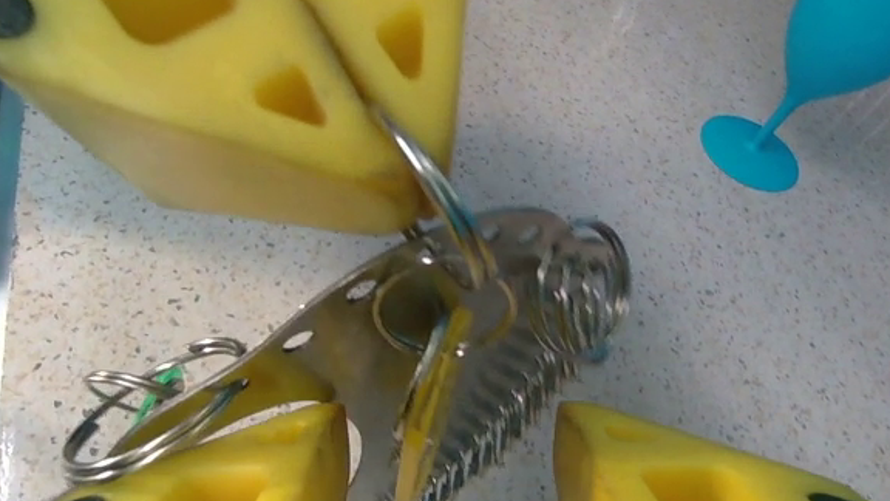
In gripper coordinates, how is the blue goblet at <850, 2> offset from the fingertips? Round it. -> right 8 in; up 1 in; forward 10 in
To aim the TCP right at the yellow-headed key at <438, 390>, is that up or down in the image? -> up
